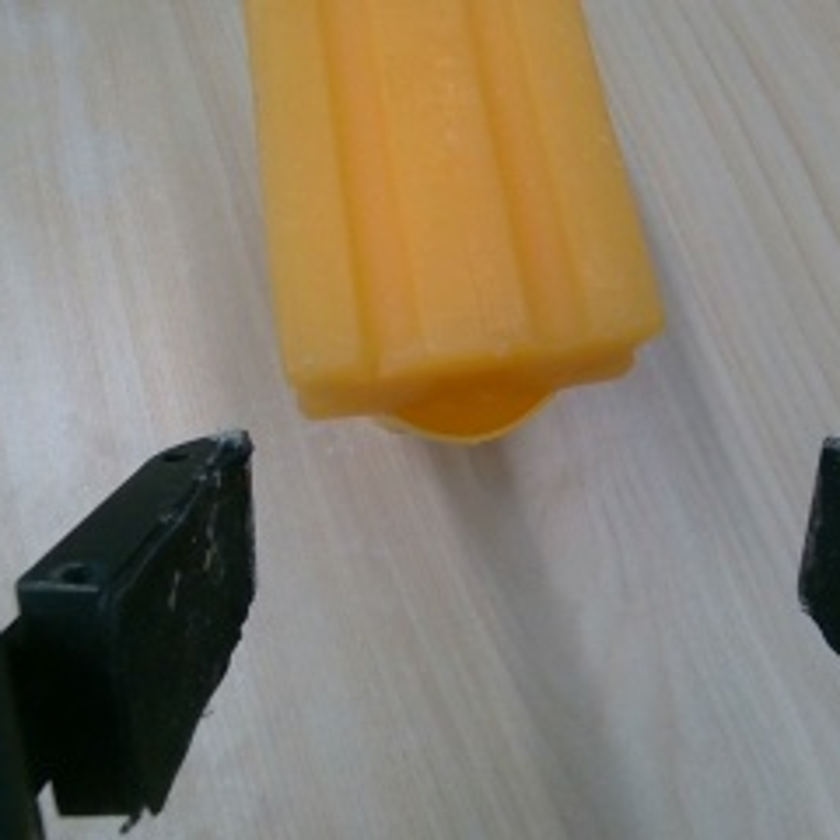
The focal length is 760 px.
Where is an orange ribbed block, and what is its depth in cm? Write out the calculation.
Location: (467, 299)
Opposite edges: (266, 229), (632, 197)
Size in the image = sqrt((632 - 266)^2 + (229 - 197)^2) = 367 px
True size: about 7.0 cm
Distance = focal length * true size / size in the image = 760 * 7.0 / 367 = 14.5 cm
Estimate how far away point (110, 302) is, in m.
0.227
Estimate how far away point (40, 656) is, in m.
0.064
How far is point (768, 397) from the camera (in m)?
0.231
